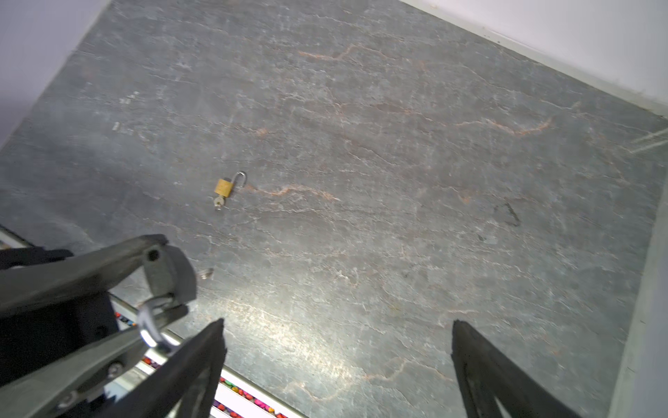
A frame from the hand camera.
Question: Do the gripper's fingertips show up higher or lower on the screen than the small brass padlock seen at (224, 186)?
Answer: The gripper's fingertips are lower in the picture.

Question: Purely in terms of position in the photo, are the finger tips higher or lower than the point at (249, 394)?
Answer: The finger tips are higher in the photo.

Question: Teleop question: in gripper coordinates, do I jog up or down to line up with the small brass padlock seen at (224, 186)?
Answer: Shift down.

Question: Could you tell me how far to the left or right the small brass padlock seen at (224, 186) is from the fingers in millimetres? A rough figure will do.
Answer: About 191mm to the left.

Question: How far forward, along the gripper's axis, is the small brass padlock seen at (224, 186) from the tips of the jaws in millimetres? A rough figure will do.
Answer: 311mm in the pointing direction.

